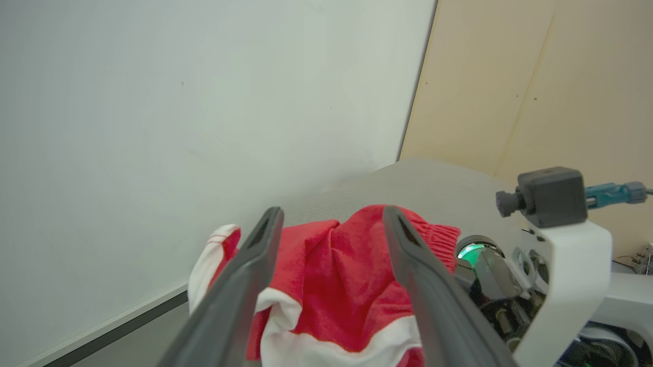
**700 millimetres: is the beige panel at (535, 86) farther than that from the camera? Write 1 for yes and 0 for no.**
1

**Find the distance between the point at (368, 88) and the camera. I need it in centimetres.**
~113.4 centimetres

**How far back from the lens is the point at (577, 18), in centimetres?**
~90.9 centimetres

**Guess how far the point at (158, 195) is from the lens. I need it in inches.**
~22.3 inches

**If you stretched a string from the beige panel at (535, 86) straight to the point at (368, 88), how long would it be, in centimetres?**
~74.9 centimetres

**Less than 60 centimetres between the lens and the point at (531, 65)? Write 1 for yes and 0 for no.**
0

